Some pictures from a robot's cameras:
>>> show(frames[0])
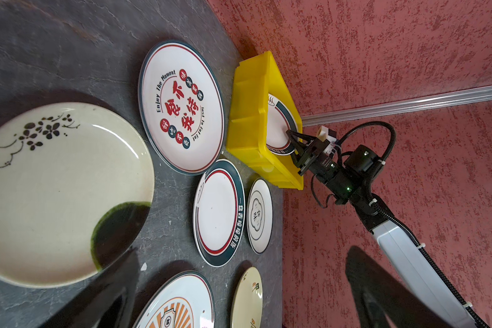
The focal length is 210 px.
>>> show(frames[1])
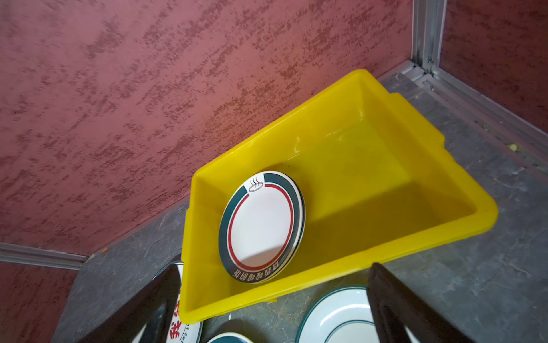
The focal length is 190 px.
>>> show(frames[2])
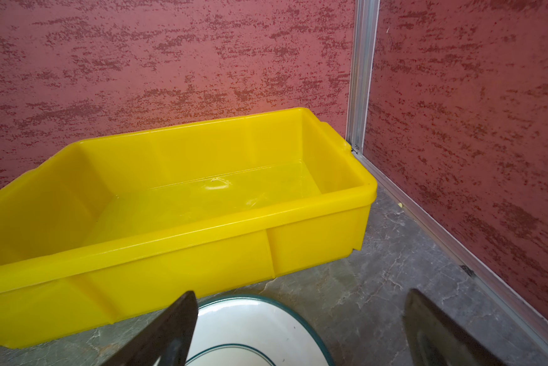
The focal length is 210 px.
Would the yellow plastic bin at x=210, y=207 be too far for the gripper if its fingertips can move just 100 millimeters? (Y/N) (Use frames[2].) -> Y
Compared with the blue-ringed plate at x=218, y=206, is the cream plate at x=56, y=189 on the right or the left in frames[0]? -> left
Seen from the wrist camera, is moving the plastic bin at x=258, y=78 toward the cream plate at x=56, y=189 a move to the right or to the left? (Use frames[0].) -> left
